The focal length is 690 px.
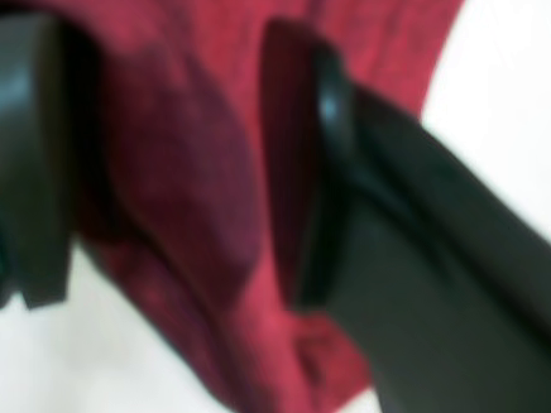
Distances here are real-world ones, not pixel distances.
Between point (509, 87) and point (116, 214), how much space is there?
0.09 metres

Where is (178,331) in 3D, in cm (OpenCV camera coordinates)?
(-1.9, 2.4, 13.6)

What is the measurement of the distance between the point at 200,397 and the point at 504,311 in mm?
97

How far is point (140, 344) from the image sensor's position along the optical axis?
0.14 meters

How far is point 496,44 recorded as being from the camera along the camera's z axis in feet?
0.51

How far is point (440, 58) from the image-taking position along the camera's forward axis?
14.7 cm

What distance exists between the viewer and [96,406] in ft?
0.46

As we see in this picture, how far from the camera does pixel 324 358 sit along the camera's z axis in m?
0.14

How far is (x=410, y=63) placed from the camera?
5.57 inches

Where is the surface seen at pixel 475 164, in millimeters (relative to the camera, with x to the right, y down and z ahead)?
(43, -10, 162)

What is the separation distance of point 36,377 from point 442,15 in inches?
4.23

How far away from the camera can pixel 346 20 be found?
13.4 centimetres

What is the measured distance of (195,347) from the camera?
138mm
